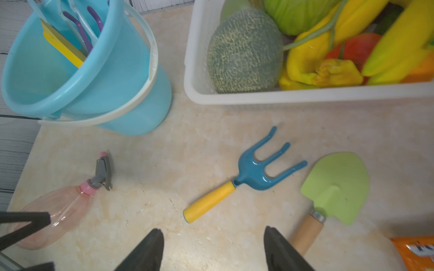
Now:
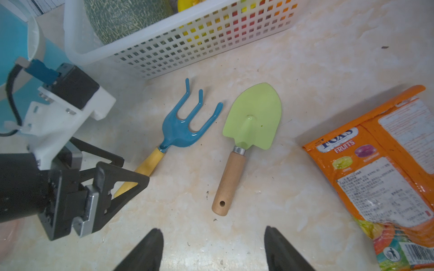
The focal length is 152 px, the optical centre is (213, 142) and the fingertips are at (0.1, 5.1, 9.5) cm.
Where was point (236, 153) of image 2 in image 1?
[315, 219]
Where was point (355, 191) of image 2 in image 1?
out of view
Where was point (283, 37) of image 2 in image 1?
[383, 113]
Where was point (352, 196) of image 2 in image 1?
out of view
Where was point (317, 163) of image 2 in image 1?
[402, 259]
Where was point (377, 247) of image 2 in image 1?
out of view
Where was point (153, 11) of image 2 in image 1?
[273, 70]
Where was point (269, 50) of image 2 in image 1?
[364, 120]
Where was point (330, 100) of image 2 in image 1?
[426, 196]
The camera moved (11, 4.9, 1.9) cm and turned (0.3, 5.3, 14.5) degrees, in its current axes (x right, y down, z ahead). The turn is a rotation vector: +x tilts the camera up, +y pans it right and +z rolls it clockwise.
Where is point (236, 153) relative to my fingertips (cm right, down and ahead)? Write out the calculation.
In image 1: (315, 219)
Lens distortion: small
With the camera's turn undone = (315, 219) rotated by (-0.3, -5.3, -14.5) degrees = (311, 191)
Parallax in x = 311 - 236 = 75 px
Pixels from centre = 311 - 213 = 98 px
Depth = (focal length * move right - pixels from centre * move ahead) / parallax = (152 * 11 - 98 * 1.9) / 75 = (1672 - 186.2) / 75 = 1485.8 / 75 = 19.8 cm
Right of the camera = (x - centre x) * depth / focal length = (236 - 213) * 19.8 / 152 = 3.0 cm
Down from the camera = (y - centre y) * depth / focal length = (153 - 142) * 19.8 / 152 = 1.4 cm
From the fingertips = (right, down, depth) - fingertips = (3.0, 1.4, 19.8) - (0.1, 5.1, 9.5) = (2.9, -3.7, 10.3) cm
Between the fingers? no
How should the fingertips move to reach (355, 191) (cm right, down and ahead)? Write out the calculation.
In image 1: out of view, so can't triangulate
Estimated depth ~ 15.8 cm
Right of the camera ~ 14.8 cm
Down from the camera ~ 4.7 cm
From the fingertips = (right, down, depth) - fingertips = (14.8, 4.7, 15.8) - (0.1, 5.1, 9.5) = (14.7, -0.4, 6.3) cm
Between the fingers? no
